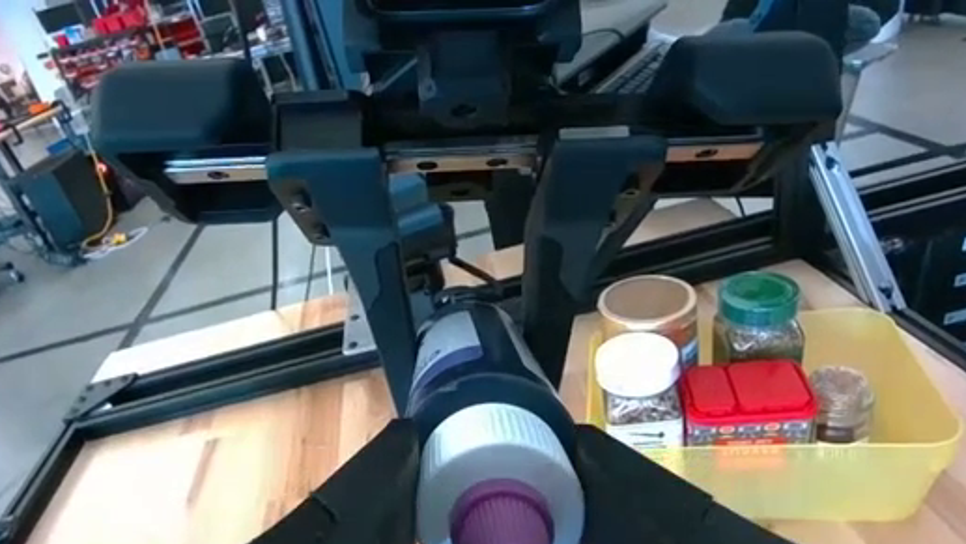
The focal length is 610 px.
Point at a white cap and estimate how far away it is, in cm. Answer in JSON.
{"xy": [638, 361], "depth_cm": 33.3}
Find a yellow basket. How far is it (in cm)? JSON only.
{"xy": [828, 483], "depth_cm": 32.4}
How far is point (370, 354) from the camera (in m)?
0.580
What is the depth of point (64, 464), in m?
0.570
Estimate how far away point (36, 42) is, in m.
4.034
